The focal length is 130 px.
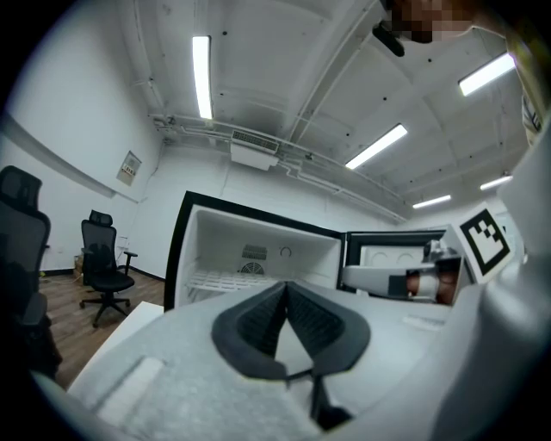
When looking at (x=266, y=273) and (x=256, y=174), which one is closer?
(x=266, y=273)

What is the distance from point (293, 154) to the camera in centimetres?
271.3

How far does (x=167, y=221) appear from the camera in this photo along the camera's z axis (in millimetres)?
2231

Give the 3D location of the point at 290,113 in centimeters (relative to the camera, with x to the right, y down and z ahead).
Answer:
(20.7, -187.2, 192.3)

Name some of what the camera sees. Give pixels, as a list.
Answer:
- white wire shelf (219, 280)

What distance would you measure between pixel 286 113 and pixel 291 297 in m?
2.666

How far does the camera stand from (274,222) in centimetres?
28.3

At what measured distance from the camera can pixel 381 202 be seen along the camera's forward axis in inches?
142.14

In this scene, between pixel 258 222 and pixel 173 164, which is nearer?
pixel 258 222

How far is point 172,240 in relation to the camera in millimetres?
191

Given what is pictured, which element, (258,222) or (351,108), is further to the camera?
(351,108)

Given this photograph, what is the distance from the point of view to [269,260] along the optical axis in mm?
469

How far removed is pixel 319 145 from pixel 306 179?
89.4cm

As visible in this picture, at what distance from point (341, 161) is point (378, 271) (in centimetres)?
371.3

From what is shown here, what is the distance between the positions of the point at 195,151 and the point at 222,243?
130.74 inches

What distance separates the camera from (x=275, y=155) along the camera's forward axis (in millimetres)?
2527

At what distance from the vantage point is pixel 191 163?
2.541 metres

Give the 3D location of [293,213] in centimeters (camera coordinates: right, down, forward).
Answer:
(33.7, -13.4, 302.5)
